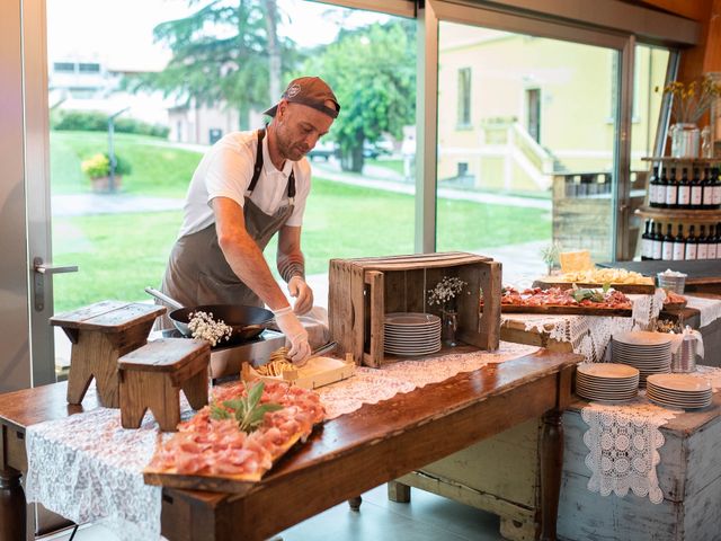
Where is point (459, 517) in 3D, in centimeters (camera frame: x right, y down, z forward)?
(40, 101, 343)

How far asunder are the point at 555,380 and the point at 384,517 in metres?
1.07

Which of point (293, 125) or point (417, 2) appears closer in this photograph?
point (293, 125)

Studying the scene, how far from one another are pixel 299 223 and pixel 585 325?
126 cm

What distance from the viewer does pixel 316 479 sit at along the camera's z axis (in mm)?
1842

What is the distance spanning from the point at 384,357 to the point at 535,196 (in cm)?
329

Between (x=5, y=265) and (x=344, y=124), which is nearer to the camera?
(x=5, y=265)

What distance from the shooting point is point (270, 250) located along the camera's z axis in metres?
4.71

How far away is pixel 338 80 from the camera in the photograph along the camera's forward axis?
5359 millimetres

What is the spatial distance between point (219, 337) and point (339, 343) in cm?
52

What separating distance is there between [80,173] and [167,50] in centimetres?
83

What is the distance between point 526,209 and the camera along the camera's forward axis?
224 inches

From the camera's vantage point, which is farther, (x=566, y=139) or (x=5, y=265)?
(x=566, y=139)

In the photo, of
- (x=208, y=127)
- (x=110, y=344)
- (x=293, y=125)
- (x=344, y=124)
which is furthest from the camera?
(x=344, y=124)

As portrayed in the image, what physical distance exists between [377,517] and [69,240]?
5.59ft

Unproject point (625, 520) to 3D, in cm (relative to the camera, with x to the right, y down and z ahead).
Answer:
(94, 88, 296)

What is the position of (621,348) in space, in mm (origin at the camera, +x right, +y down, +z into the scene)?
(1061, 319, 3404)

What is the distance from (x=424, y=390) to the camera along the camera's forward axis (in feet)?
7.77

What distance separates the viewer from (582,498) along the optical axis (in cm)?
306

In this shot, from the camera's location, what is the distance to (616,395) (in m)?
3.07

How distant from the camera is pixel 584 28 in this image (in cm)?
564

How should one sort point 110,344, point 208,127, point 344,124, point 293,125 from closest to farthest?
1. point 110,344
2. point 293,125
3. point 208,127
4. point 344,124

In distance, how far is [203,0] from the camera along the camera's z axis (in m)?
3.96
